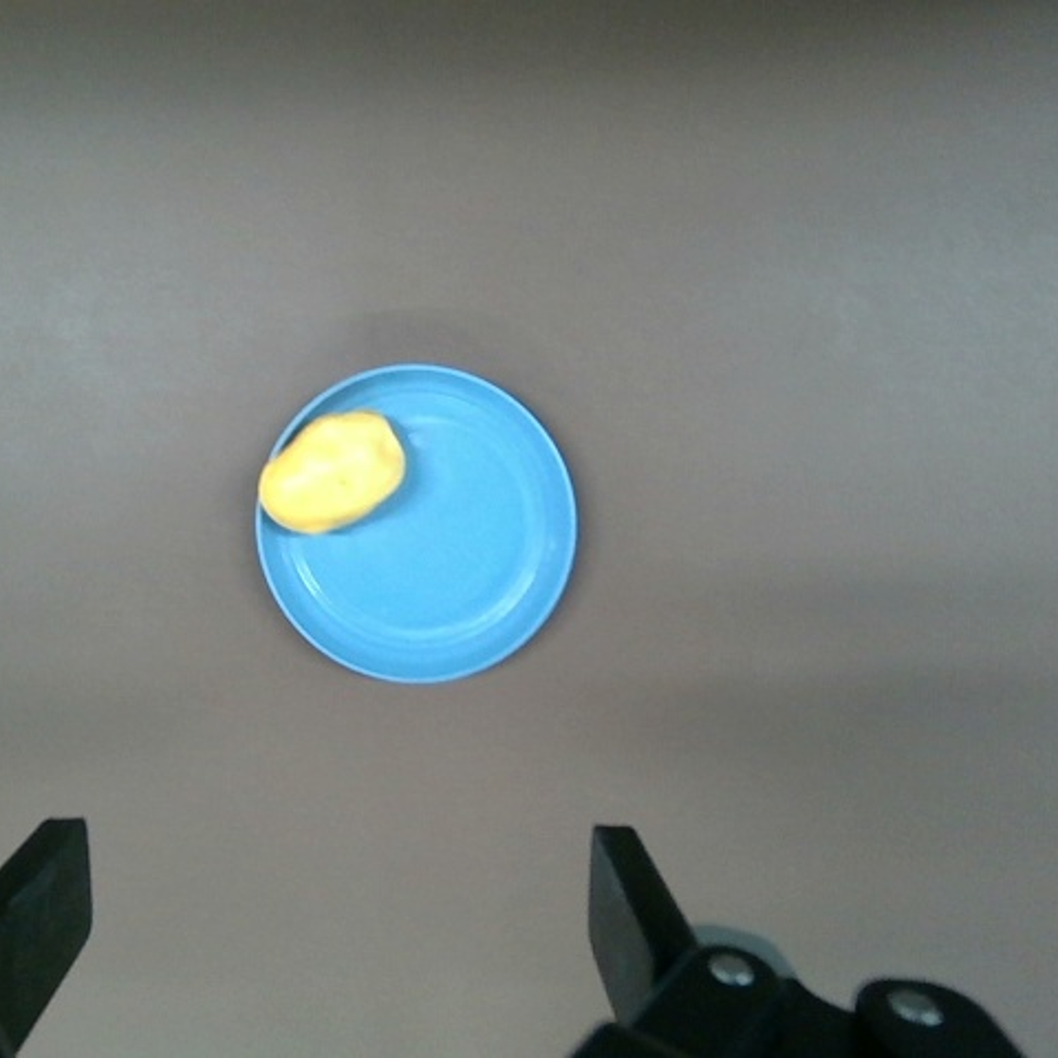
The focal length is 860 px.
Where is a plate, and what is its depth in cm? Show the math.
Pixel: (468, 571)
Edges: (415, 364), (415, 682)
Span in pixels = 682 - 364 = 318 px
Physical span ≈ 20.3 cm
Distance = focal length * physical span / span in pixels = 860 * 20.3 / 318 = 54.9 cm
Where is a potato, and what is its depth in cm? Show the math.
Pixel: (329, 472)
Edges: (282, 526), (387, 421)
Span in pixels = sqrt((387 - 282)^2 + (526 - 421)^2) = 148 px
Physical span ≈ 9.0 cm
Distance = focal length * physical span / span in pixels = 860 * 9.0 / 148 = 52.3 cm
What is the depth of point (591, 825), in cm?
56.8
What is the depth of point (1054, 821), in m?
0.540
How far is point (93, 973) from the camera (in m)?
0.615
